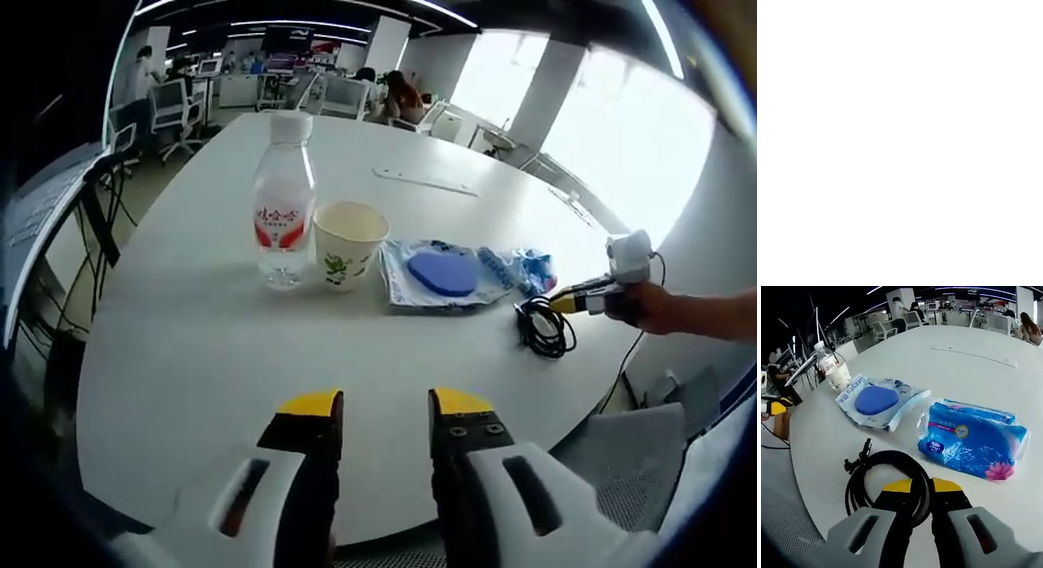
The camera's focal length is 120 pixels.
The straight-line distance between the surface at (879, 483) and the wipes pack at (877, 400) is 0.152 m.
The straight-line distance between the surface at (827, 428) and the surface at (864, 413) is 0.110 m.
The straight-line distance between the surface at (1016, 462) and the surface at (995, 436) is 0.044 m.
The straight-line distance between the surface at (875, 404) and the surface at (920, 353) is 0.259 m.
